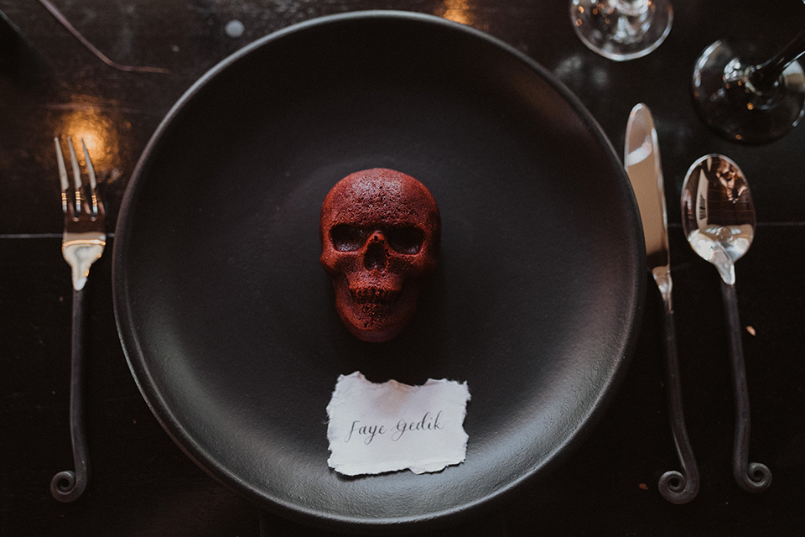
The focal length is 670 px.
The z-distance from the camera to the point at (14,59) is 39.2 cm.
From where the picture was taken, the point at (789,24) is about 40.5 cm away.
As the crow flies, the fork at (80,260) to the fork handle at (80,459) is 10.6 cm.
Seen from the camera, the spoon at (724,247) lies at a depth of 37.4 cm.
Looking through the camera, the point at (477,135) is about 38.1 cm away.
